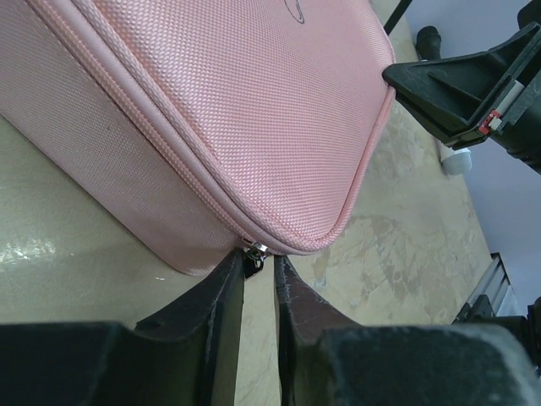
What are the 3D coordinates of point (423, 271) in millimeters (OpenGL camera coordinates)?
(193, -86, -430)

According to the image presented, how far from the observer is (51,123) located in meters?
0.134

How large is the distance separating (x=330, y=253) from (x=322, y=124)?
6.34 inches

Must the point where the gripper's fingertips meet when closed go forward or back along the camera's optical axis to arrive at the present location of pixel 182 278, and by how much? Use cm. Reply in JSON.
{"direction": "forward", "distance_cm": 4.7}

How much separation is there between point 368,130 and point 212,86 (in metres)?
0.119

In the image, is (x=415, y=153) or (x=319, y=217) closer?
(x=319, y=217)

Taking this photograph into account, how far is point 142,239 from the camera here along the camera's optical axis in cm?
17.6

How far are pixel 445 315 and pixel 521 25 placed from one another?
34.5cm

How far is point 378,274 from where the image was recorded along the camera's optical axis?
1.147 feet

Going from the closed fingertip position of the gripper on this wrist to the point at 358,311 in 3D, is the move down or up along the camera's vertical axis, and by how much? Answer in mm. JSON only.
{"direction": "down", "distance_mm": 75}

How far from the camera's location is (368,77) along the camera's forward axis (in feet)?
0.765

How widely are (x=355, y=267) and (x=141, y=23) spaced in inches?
10.88

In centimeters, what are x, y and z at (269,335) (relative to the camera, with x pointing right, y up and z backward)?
(-0.5, -9.0, -22.7)

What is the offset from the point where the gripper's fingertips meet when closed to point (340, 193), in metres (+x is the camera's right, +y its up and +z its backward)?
(0.040, 0.031, -0.015)

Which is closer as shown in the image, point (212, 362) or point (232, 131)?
point (212, 362)

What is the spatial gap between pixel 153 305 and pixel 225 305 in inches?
4.30

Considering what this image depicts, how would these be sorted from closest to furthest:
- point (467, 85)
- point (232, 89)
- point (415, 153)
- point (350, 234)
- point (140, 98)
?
point (140, 98)
point (232, 89)
point (467, 85)
point (350, 234)
point (415, 153)

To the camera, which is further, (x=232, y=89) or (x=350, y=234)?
(x=350, y=234)

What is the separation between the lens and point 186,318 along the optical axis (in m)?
0.078

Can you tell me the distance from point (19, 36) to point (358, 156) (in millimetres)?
157

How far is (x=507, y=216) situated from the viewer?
0.669 meters

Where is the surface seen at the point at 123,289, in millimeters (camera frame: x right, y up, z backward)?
(-79, -44, -171)

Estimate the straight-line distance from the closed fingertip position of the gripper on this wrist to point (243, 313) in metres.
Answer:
0.085

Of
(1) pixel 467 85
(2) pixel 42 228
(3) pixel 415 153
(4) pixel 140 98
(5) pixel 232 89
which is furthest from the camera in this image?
(3) pixel 415 153

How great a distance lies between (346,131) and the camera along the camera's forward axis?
0.606 feet

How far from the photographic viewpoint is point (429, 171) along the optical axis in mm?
552

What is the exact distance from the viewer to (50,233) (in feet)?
0.507
